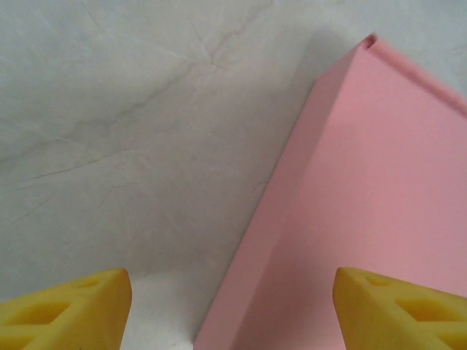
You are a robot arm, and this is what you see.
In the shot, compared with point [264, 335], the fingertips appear higher.
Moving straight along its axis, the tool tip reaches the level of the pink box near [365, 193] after 3 centimetres.
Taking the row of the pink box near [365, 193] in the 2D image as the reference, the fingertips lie below it.
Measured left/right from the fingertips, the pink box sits 5 centimetres to the right.
